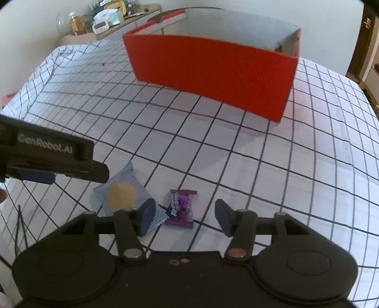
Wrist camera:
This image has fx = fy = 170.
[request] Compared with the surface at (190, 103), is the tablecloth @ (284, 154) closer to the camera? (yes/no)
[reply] Yes.
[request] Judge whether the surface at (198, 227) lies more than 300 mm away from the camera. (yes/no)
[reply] No.
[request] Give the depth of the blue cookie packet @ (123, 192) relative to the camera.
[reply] 17.9 cm.
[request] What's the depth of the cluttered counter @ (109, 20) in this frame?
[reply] 60.8 cm.
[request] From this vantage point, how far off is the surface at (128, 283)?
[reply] 4.2 cm.
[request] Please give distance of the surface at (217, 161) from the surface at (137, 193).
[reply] 9.7 cm.
